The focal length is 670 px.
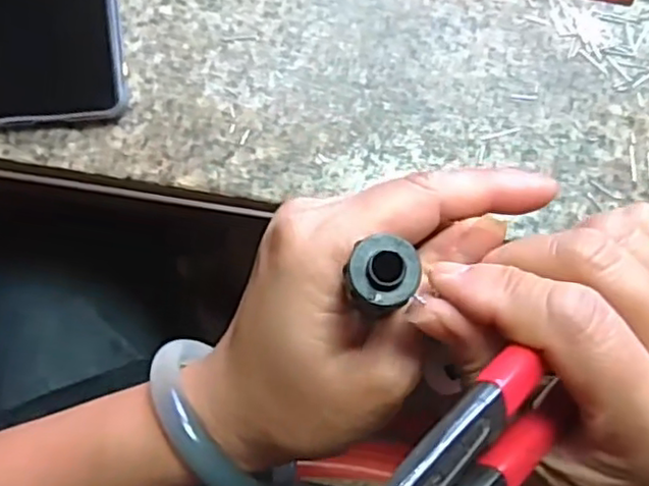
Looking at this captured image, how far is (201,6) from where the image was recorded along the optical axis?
39.1cm

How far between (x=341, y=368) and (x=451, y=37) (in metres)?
0.263

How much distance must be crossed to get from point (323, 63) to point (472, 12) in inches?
3.68

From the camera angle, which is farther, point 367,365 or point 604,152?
point 604,152

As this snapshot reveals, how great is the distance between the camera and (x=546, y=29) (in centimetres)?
38.8

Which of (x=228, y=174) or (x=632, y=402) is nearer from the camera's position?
(x=632, y=402)

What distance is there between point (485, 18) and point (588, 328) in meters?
0.284

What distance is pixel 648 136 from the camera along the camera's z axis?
37.3 centimetres

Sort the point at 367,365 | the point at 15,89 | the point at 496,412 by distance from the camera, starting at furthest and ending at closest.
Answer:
the point at 15,89 → the point at 367,365 → the point at 496,412

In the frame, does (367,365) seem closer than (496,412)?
No

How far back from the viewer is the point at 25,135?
0.375m

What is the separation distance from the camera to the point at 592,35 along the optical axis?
387 mm

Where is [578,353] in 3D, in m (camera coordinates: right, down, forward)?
(0.061, 0.026, 0.152)

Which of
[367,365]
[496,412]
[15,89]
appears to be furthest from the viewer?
[15,89]

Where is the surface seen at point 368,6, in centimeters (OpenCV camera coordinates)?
(2.7, -13.6, 39.1)

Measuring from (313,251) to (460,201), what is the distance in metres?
0.045

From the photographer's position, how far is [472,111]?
1.237ft

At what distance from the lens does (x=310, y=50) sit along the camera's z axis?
386mm

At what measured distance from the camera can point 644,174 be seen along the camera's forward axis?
0.368 m

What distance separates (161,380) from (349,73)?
8.65 inches

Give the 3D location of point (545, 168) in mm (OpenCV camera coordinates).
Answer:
(126, -42, 369)

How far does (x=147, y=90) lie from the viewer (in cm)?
38.1
